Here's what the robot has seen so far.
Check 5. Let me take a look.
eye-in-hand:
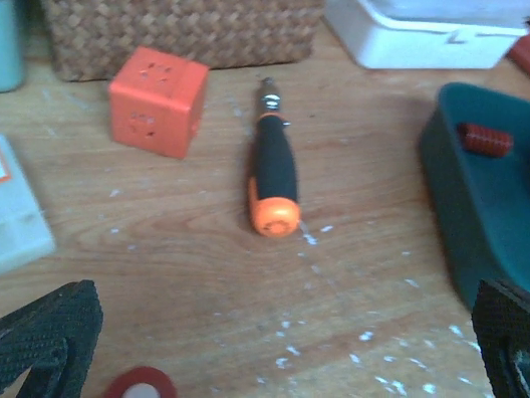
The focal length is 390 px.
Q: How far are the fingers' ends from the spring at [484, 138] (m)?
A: I'd put it at 0.388 metres.
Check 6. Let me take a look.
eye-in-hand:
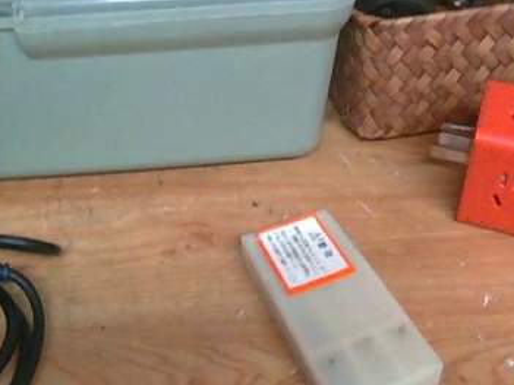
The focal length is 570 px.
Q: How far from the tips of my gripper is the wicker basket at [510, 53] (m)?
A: 0.298 metres from the fingertips.
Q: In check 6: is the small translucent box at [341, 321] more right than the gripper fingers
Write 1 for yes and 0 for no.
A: 1
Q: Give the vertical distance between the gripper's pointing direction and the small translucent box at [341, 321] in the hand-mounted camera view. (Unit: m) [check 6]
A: Approximately 0.110 metres down.
